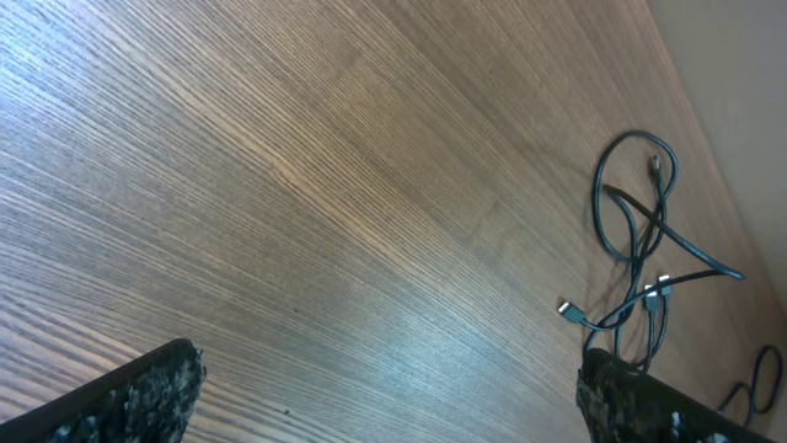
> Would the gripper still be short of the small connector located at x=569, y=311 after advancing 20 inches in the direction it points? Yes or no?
no
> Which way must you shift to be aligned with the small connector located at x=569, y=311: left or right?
right
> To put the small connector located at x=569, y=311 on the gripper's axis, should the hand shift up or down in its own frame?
down
